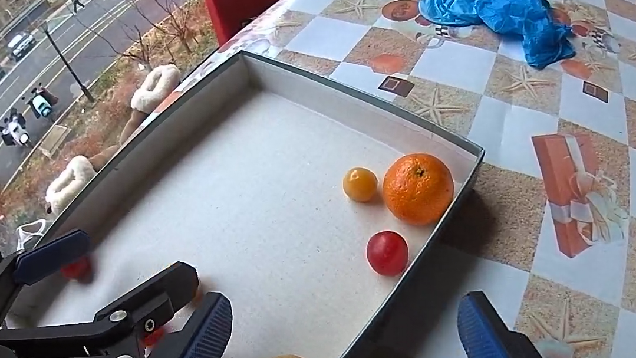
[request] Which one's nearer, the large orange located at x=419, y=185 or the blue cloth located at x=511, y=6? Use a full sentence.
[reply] Weighing the large orange located at x=419, y=185 against the blue cloth located at x=511, y=6 for camera distance, the nearer is the large orange.
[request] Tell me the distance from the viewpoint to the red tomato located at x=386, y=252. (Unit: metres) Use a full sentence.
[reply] The z-distance from the camera to the red tomato located at x=386, y=252 is 0.179 metres.
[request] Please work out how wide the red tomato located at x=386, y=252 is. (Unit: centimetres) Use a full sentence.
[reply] The estimated width of the red tomato located at x=386, y=252 is 2.1 centimetres.
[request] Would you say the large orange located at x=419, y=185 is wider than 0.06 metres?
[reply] no
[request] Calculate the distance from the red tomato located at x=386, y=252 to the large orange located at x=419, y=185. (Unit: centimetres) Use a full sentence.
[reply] From the red tomato located at x=386, y=252 to the large orange located at x=419, y=185 it is 3.8 centimetres.
